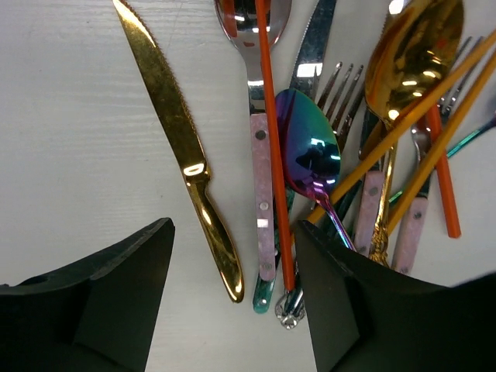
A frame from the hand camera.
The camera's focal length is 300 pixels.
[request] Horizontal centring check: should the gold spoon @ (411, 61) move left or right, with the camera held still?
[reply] left
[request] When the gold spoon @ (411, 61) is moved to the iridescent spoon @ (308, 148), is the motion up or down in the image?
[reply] down
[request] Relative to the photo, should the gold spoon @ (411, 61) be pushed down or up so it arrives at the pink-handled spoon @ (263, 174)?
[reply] down
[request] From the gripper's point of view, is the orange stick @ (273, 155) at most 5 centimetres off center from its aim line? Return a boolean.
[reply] true
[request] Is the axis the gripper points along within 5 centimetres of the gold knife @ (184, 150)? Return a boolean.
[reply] true
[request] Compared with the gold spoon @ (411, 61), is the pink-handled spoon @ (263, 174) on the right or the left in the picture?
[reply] left
